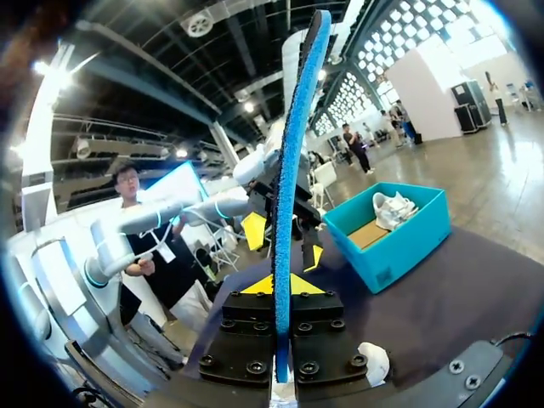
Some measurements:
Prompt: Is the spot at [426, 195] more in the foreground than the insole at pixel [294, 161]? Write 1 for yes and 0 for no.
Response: 0

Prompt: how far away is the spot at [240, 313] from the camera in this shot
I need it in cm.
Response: 7.2

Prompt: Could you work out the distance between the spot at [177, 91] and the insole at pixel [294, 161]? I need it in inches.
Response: 232.9

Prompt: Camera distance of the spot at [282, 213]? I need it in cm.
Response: 6.7

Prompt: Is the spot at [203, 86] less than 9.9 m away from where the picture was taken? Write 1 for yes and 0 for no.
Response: 1

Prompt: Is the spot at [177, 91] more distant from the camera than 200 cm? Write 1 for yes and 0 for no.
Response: 1

